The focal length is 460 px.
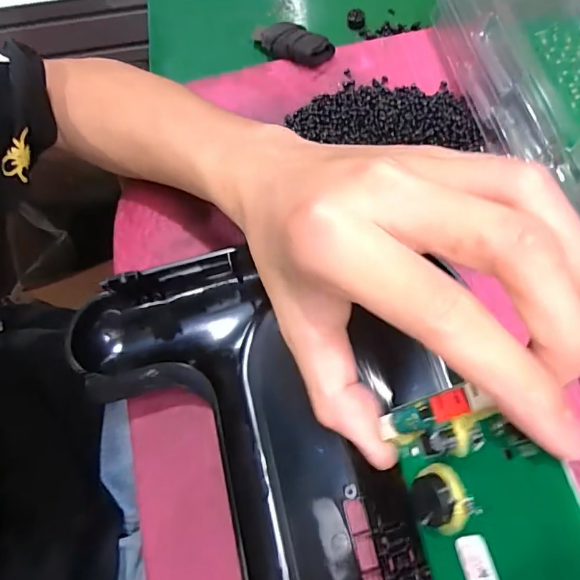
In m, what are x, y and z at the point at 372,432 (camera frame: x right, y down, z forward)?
(0.029, 0.045, 0.164)

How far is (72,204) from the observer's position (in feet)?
3.37

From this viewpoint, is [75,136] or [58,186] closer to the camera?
[75,136]

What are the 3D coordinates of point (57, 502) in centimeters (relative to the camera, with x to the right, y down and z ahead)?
(-16.7, 14.8, 38.8)

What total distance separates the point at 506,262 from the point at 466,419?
0.184ft

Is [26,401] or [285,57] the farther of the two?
[26,401]

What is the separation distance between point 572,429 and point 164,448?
0.696 feet

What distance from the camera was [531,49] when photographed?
0.867ft

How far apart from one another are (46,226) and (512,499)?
0.95 meters

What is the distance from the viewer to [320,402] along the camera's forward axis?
171 mm

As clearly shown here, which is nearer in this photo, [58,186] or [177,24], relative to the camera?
[177,24]

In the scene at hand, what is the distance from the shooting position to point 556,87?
0.848 ft

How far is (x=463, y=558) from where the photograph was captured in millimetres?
148

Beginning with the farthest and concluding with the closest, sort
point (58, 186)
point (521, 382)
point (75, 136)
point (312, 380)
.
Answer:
point (58, 186) > point (75, 136) > point (312, 380) > point (521, 382)

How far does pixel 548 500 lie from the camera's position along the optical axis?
0.407ft

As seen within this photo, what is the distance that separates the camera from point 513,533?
13.4 centimetres

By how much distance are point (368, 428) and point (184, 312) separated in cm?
14.8

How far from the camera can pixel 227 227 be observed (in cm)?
29.2

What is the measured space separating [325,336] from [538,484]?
0.07 metres

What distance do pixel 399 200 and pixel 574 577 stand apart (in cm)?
10.2

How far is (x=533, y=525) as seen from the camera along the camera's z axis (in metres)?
0.13

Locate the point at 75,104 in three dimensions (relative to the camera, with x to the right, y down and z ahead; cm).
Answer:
(-13.1, -11.7, 28.1)

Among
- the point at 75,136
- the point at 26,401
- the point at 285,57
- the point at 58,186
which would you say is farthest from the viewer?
the point at 58,186
